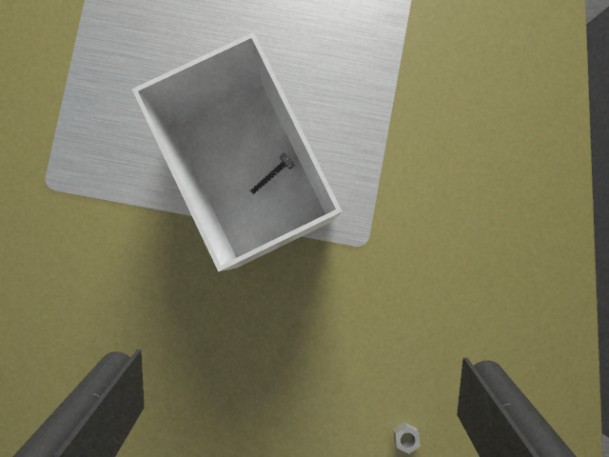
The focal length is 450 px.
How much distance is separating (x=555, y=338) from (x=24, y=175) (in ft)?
1.566

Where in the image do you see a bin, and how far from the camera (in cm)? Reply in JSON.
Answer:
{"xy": [235, 151], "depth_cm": 38.5}

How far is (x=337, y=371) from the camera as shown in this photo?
1.243 feet

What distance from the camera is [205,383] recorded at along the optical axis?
0.378 m

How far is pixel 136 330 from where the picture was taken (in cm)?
38.0

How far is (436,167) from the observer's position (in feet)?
1.278

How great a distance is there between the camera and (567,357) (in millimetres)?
381

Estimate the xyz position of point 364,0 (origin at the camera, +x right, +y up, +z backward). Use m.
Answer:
(0.054, 0.202, -0.397)

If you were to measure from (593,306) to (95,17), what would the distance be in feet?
1.642

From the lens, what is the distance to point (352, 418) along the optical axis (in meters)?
0.377

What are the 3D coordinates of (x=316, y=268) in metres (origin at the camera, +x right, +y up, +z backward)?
(0.010, -0.035, -0.384)

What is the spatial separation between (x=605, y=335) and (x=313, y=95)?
609mm

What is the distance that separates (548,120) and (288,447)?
14.19 inches

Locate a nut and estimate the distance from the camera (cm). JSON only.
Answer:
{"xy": [411, 443], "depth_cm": 37.1}

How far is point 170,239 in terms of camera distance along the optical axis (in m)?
0.384

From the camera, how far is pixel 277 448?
375 millimetres

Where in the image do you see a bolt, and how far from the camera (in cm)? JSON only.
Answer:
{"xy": [274, 171], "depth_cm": 37.5}
